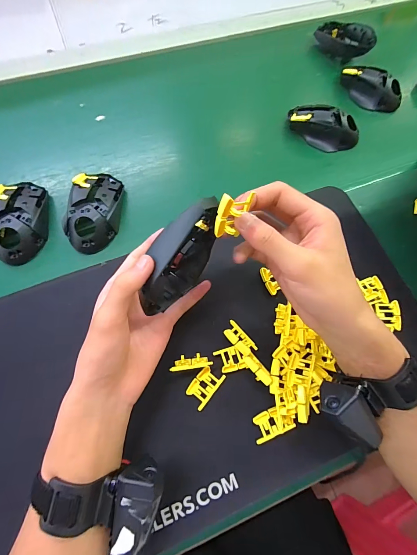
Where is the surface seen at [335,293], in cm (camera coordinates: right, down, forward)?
(9.7, 1.2, 21.2)

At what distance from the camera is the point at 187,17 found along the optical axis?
1.864ft

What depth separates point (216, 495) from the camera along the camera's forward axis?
0.902 feet

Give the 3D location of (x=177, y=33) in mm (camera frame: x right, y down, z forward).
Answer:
(-62, -494, 559)

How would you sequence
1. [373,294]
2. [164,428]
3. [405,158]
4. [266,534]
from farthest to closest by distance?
[405,158] > [266,534] > [373,294] > [164,428]

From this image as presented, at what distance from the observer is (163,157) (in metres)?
0.432

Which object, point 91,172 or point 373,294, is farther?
point 91,172

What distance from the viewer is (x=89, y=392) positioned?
0.720ft

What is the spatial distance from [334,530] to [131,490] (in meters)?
0.409

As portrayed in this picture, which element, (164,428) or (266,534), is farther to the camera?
(266,534)

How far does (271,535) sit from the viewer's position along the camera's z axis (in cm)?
40.1

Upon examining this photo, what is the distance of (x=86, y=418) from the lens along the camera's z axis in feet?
0.723

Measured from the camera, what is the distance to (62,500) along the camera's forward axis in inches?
8.17

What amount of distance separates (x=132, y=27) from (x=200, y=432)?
2.380ft

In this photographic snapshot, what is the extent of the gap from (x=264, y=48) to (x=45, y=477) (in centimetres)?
74.4

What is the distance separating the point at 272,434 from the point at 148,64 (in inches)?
26.15

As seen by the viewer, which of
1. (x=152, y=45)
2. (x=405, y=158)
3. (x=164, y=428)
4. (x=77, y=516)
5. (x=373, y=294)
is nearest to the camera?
(x=77, y=516)

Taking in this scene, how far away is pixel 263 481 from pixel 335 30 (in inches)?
29.82

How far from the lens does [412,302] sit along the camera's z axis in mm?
354

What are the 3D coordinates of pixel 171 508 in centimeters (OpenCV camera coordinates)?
(-3.6, 22.6, 27.0)

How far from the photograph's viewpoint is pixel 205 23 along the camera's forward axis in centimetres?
56.9

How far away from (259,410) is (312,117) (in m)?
0.431

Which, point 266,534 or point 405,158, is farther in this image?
point 405,158
